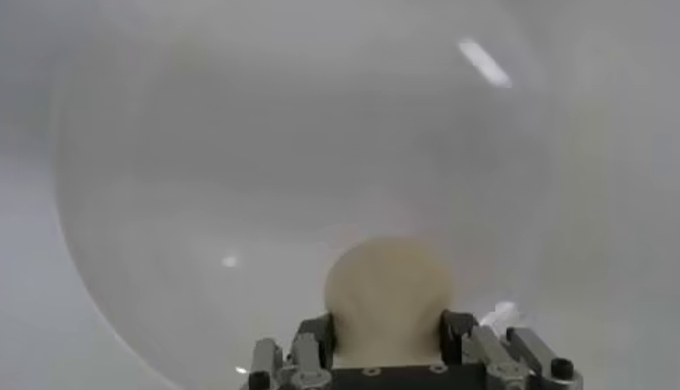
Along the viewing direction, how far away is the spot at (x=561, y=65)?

34.3cm

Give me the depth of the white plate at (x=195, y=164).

29.9cm

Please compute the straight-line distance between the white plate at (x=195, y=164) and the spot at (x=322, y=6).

12.9cm

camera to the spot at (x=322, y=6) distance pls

30.1cm

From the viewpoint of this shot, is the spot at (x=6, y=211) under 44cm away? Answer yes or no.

Yes

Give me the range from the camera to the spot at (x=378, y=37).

30.7cm

